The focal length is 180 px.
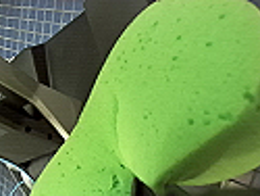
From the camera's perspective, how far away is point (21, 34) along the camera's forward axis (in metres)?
0.82

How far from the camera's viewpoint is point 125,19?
0.33 metres

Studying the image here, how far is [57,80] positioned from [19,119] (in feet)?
0.78

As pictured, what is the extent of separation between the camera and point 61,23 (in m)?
0.73

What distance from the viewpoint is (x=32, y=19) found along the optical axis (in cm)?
78.3

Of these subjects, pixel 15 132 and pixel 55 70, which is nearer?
pixel 15 132

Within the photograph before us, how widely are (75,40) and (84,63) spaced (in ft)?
0.22

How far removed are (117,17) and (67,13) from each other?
1.573ft

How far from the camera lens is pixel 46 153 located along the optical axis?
0.27 meters

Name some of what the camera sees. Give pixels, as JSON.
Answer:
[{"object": "sponge", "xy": [179, 94]}]

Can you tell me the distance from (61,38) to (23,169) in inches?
12.37

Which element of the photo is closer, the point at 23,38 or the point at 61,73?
the point at 61,73

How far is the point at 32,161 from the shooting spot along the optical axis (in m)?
0.29

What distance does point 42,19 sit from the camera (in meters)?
0.76

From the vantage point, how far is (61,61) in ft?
1.43

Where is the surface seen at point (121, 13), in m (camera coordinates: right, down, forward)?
(-0.015, -0.153, 0.329)

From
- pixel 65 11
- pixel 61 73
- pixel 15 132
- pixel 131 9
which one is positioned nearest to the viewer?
pixel 15 132

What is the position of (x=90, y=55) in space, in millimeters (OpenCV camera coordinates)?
(-85, -92, 384)
